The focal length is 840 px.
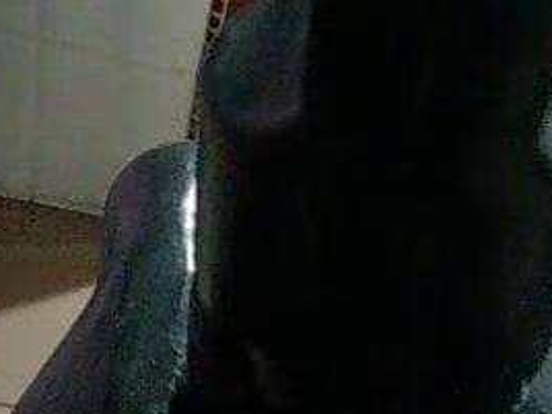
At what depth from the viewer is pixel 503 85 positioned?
0.168 feet

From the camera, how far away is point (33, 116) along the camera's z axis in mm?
952

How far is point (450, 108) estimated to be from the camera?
2.04 inches

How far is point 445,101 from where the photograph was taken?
52 millimetres

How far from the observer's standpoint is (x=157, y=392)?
6.2cm

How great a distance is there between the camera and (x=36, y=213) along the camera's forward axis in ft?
3.353

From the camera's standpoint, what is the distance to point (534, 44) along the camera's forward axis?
1.99 inches

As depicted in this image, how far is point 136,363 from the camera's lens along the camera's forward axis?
0.206ft

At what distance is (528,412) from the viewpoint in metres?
0.066
